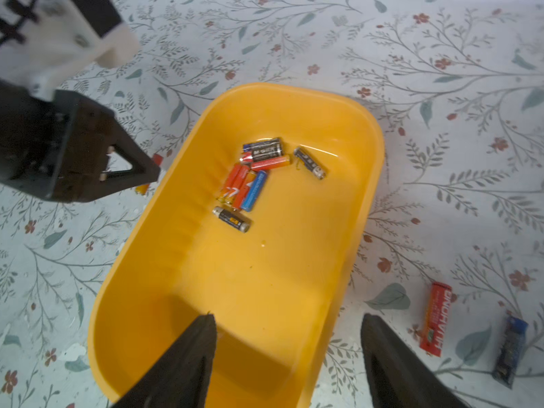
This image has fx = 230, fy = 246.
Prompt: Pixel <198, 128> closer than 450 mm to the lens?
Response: Yep

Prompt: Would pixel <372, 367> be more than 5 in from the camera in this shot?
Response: Nope

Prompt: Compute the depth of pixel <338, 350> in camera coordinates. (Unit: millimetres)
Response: The depth is 183 mm.

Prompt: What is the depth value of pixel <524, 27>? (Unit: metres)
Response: 0.232 m.

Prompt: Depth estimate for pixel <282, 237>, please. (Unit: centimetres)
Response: 22.5 cm from the camera.

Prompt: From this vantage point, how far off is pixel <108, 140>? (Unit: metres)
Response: 0.165 m.

